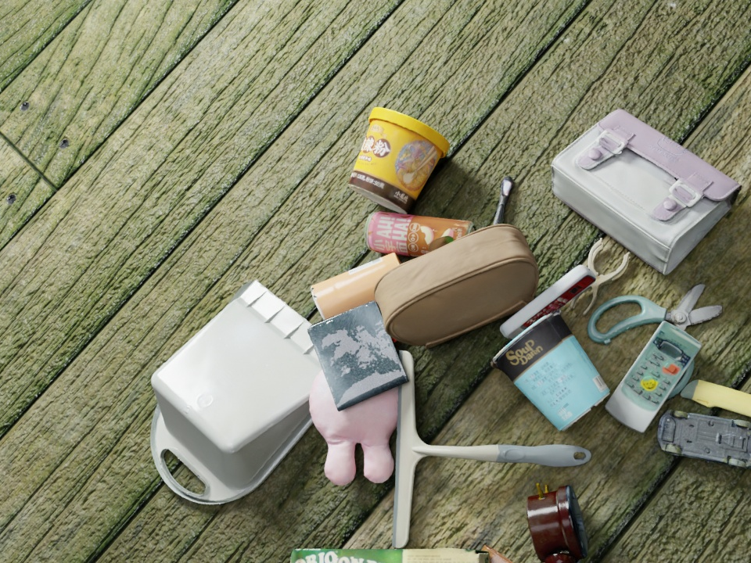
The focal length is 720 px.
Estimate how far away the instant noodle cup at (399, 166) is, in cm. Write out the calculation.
Endpoints: (416, 119), (374, 202)
True size ≈ 13.1 cm
Size in pixels = sqrt((416 - 374)^2 + (202 - 119)^2) = 93 px
Distance = focal length * true size / size in pixels = 720 * 13.1 / 93 = 101.4 cm
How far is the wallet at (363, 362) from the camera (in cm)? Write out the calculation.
Endpoints: (340, 314), (373, 396)
True size ≈ 11.3 cm
Size in pixels = sqrt((373 - 340)^2 + (396 - 314)^2) = 88 px
Distance = focal length * true size / size in pixels = 720 * 11.3 / 88 = 92.5 cm
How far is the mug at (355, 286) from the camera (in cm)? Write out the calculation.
Endpoints: (313, 301), (399, 265)
True size ≈ 12.7 cm
Size in pixels = sqrt((399 - 313)^2 + (301 - 265)^2) = 93 px
Distance = focal length * true size / size in pixels = 720 * 12.7 / 93 = 98.3 cm
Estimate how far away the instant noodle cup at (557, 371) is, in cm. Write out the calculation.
Endpoints: (522, 330), (587, 413)
True size ≈ 12.8 cm
Size in pixels = sqrt((587 - 522)^2 + (413 - 330)^2) = 105 px
Distance = focal length * true size / size in pixels = 720 * 12.8 / 105 = 87.8 cm
